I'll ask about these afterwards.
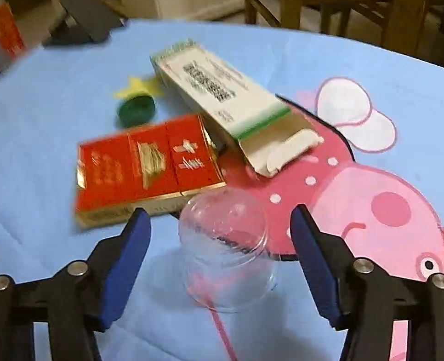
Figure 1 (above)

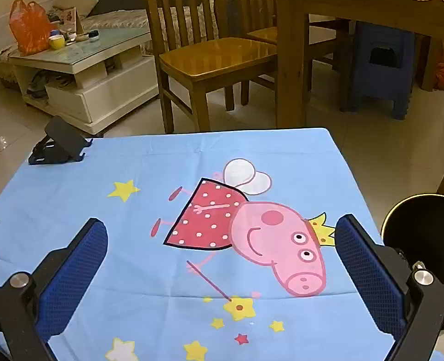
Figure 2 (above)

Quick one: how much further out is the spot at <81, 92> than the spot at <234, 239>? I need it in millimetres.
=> 938mm
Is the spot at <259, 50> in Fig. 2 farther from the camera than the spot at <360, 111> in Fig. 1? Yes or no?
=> yes
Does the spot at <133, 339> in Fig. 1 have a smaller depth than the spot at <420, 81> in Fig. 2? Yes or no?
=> yes
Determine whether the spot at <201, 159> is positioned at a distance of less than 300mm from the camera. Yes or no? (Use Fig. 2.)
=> no
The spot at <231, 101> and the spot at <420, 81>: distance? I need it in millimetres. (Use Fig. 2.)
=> 1490mm
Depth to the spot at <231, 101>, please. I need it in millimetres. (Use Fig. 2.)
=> 1517mm
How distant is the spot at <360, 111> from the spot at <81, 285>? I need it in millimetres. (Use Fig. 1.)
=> 220mm
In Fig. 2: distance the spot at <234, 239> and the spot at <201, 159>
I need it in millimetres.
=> 177mm
